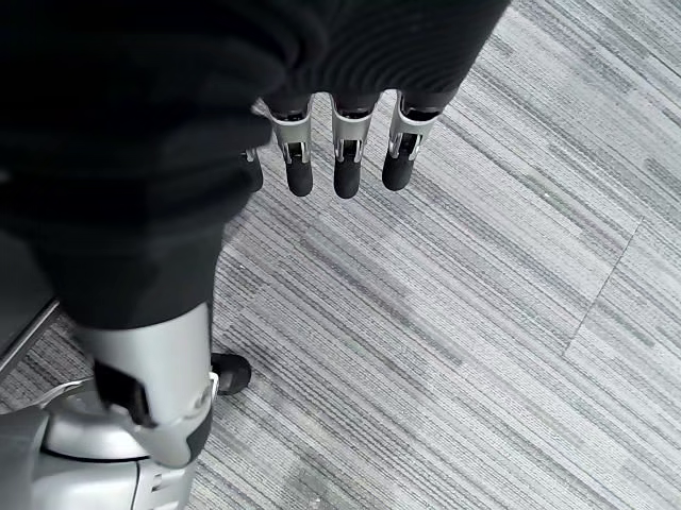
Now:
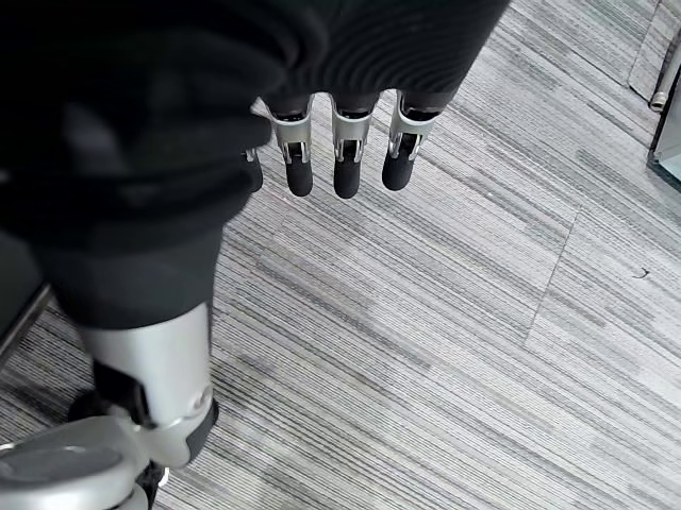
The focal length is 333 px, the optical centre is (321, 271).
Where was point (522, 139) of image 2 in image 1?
[588, 141]
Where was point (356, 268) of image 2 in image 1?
[398, 255]
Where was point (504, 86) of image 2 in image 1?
[574, 85]
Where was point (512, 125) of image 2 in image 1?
[578, 126]
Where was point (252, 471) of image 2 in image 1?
[276, 435]
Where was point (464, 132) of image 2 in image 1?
[526, 128]
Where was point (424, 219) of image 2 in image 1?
[472, 213]
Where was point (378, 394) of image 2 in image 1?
[405, 382]
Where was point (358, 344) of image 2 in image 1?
[390, 330]
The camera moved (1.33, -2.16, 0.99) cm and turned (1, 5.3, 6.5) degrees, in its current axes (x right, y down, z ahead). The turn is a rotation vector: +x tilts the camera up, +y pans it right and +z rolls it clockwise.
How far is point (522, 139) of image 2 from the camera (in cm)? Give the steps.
In image 1: (588, 141)
Lens distortion: small
With the camera's turn undone = (588, 141) rotated by (-1, -5.3, -6.5) degrees = (525, 130)
Shift in y = 130 - 139 = -9 px, too small to triangulate
Estimated depth ≈ 61.3 cm
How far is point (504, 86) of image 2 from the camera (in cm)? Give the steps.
In image 1: (574, 85)
Lens distortion: small
With the camera's turn undone = (574, 85) rotated by (-1, -5.3, -6.5) degrees = (506, 79)
Shift in y = 79 - 86 = -7 px, too small to triangulate
Estimated depth ≈ 62.6 cm
